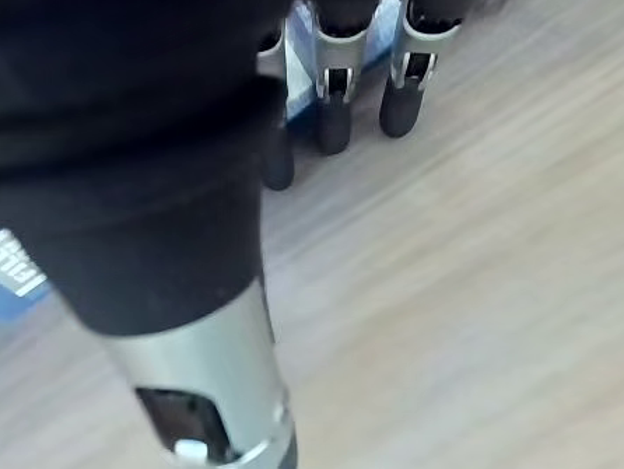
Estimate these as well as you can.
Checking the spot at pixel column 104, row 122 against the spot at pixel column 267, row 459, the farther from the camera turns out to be the spot at pixel column 267, row 459.
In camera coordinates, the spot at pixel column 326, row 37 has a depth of 0.147 m.
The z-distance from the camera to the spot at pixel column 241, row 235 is 0.049 m.
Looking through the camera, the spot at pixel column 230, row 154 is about 0.043 m away.
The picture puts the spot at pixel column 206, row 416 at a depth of 0.055 m.
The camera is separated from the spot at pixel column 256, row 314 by 0.056 m.
